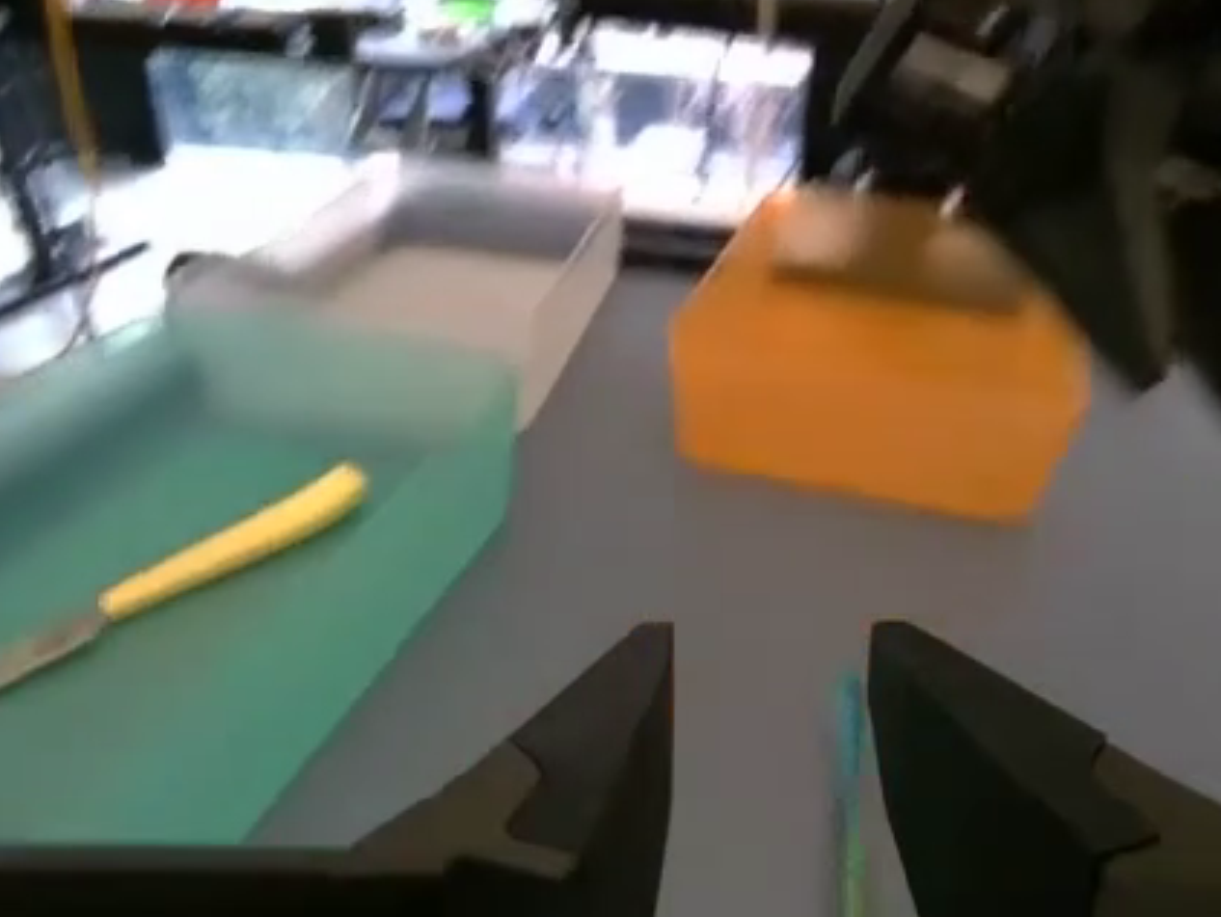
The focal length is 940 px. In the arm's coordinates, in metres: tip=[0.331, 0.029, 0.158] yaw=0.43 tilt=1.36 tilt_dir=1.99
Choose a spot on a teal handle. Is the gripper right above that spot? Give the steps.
Teal handle: pixel (849, 805)
Going straight down, the gripper lands: below the picture
Error right in the picture ~ 0.052 m
Error up in the picture ~ 0.117 m
Picture right, in the arm's axes = (cos(yaw), sin(yaw)) = (cos(0.43), sin(0.43)) = (0.909, 0.417)
Picture up, in the arm's axes = (-sin(yaw), cos(yaw)) = (-0.417, 0.909)
Move = error right * picture right + error up * picture up = 0.052 * (0.909, 0.417) + 0.117 * (-0.417, 0.909) = (-0.002, 0.128) m
Target = tip + move = (0.331, 0.029) + (-0.002, 0.128) = (0.329, 0.157) m
Length of the move = sqrt((-0.002)**2 + 0.128**2) = 0.128 m
Lined up (within 0.02 m)? 0.128 >= 0.02, so no
